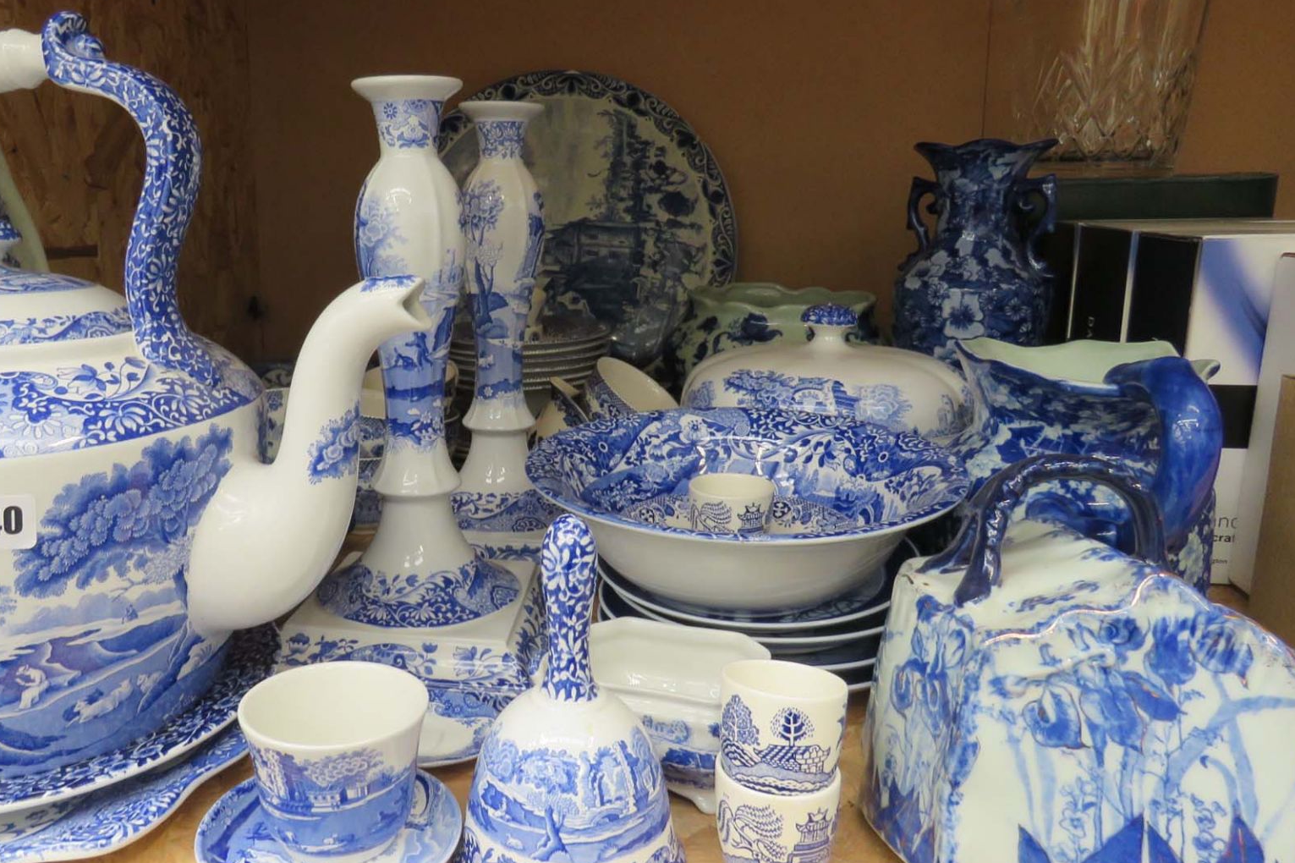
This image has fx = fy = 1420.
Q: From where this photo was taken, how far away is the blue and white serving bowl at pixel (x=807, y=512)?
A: 731 mm
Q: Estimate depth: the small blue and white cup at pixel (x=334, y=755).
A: 506 mm
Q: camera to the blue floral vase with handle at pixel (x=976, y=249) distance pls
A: 868 mm
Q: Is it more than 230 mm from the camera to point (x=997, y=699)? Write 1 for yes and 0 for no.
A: 1
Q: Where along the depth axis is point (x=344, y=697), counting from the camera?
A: 569 mm
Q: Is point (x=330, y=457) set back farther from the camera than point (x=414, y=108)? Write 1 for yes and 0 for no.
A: 0
